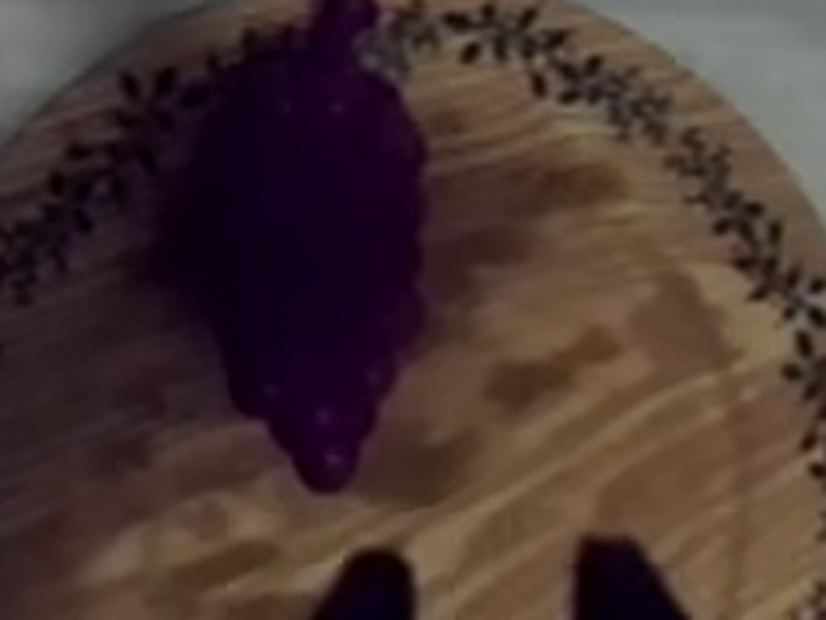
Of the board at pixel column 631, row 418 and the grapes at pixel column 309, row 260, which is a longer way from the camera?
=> the board
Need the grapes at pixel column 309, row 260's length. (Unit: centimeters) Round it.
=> 11cm
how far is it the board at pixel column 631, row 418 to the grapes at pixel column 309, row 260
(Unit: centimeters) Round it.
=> 12cm
